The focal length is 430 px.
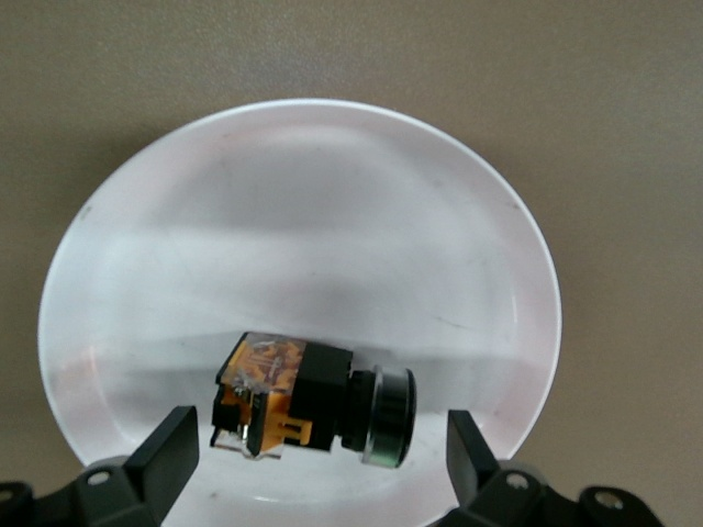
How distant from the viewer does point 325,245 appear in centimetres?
15.7

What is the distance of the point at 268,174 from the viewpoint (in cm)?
14.6

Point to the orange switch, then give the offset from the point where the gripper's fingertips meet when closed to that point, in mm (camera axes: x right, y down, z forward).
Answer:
(313, 401), offset (-2, -16, -26)

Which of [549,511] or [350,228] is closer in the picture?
[549,511]

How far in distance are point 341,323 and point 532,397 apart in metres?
0.083

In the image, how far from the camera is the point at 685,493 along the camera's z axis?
22.2cm

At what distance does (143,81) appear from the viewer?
0.134m

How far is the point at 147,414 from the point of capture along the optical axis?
0.168 meters

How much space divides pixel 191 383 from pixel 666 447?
229mm

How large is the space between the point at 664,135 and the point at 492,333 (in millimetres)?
100

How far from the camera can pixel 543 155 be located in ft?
0.515

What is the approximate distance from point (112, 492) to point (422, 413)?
0.122m

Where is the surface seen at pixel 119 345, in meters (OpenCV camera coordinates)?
(-0.087, 0.030, 0.157)

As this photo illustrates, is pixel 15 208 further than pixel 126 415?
No

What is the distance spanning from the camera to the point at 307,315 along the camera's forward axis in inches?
6.52

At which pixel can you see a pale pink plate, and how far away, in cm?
[297, 220], 15.3 cm

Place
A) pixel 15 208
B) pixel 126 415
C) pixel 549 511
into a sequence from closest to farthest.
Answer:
pixel 549 511 → pixel 15 208 → pixel 126 415

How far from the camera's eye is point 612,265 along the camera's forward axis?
6.89 inches

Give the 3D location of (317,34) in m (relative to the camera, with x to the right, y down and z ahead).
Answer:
(-0.012, -0.074, 0.135)
